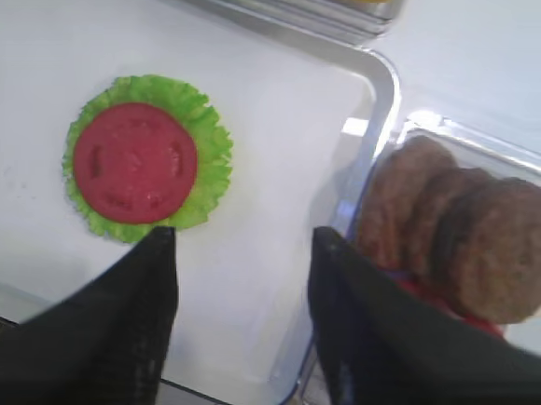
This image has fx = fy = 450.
Confirm or deny: the tomato slice at 135,155 is wider than 0.05m.
yes

